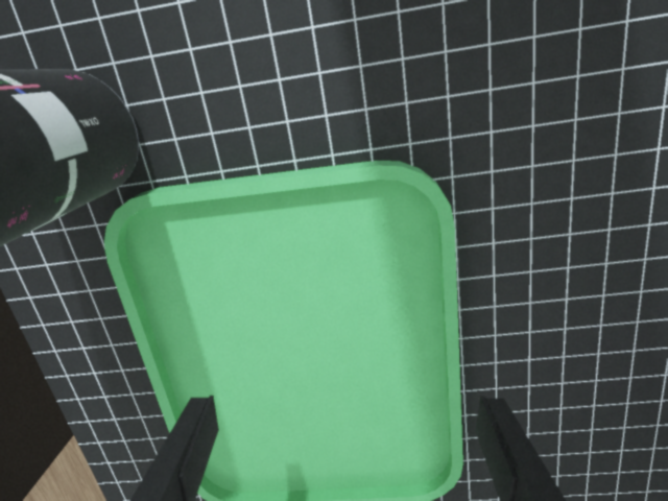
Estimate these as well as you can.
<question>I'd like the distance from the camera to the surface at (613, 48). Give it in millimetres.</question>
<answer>169 millimetres</answer>
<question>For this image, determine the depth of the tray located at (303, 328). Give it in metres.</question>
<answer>0.223 metres</answer>
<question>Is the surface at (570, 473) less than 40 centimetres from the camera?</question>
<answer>yes</answer>
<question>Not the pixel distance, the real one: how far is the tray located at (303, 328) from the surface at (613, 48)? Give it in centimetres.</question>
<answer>17.8 centimetres</answer>
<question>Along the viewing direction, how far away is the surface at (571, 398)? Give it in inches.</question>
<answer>9.2 inches</answer>
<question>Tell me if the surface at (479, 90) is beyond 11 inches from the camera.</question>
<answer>no</answer>
